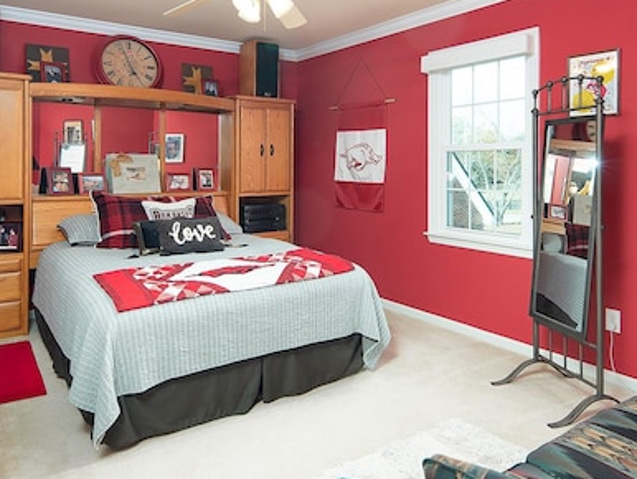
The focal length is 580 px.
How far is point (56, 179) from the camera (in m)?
4.895
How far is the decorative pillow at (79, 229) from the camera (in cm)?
450.4
